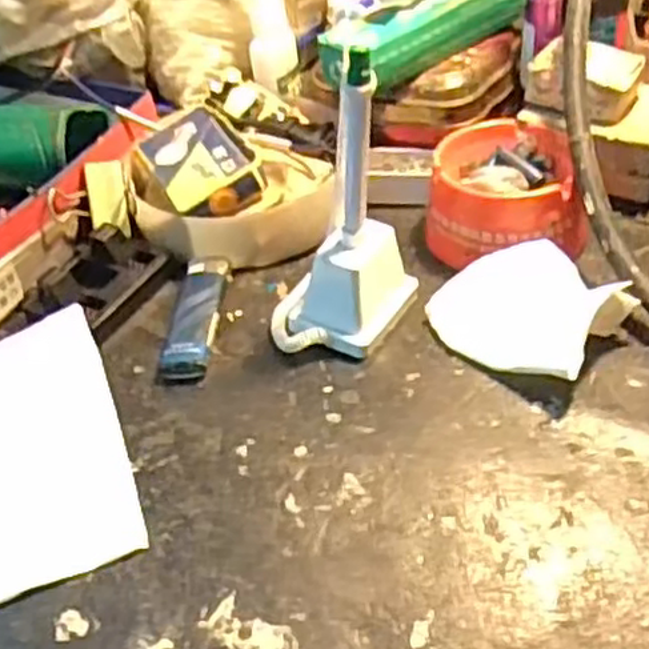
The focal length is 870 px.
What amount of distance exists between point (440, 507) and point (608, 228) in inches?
6.52

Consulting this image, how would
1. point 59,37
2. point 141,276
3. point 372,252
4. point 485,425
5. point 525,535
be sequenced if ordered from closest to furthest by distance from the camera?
point 525,535
point 485,425
point 372,252
point 141,276
point 59,37

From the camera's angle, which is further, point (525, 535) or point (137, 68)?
point (137, 68)

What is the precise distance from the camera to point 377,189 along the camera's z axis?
0.510 m

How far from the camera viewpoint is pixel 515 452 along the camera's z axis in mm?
363

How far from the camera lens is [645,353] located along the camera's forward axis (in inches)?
15.88

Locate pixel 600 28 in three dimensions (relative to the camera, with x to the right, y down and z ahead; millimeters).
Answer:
(169, -180, 530)

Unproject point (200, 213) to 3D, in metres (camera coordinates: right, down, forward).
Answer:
(-0.064, -0.057, 0.460)

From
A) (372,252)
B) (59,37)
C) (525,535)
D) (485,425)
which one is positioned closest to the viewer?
(525,535)

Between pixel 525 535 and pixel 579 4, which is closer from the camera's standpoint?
pixel 525 535

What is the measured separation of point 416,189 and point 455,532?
0.771 feet

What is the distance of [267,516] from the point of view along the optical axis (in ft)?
1.145

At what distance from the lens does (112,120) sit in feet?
1.673

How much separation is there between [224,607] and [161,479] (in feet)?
0.233

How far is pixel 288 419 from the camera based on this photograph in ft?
1.277

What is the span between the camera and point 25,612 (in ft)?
1.084

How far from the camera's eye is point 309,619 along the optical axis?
12.33 inches

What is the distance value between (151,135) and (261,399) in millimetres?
198

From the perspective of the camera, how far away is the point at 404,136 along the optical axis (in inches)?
20.20

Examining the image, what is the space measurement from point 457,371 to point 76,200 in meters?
0.231

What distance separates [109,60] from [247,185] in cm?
15.6

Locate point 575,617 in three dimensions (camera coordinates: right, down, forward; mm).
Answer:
(90, 106, 304)

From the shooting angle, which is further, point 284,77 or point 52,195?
point 284,77
